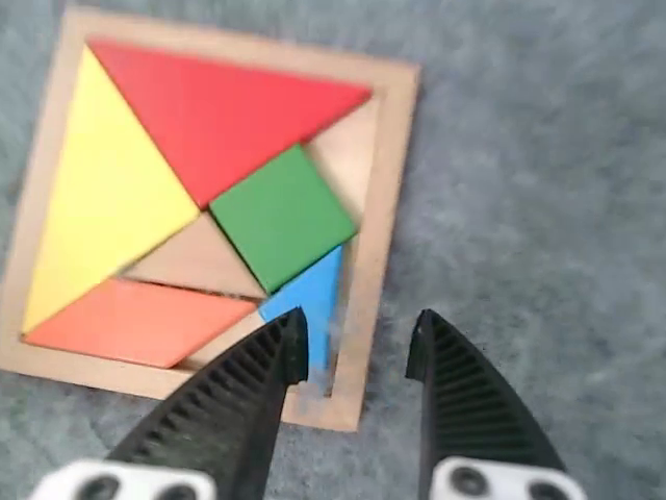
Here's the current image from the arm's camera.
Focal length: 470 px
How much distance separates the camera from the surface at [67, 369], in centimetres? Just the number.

16.0

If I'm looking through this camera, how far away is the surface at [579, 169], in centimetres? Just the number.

16.1

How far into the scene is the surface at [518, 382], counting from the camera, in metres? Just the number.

0.158

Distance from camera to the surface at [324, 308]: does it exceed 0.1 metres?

Yes

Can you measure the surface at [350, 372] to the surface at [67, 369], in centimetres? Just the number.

9.5

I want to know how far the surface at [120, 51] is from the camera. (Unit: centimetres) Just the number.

16.8

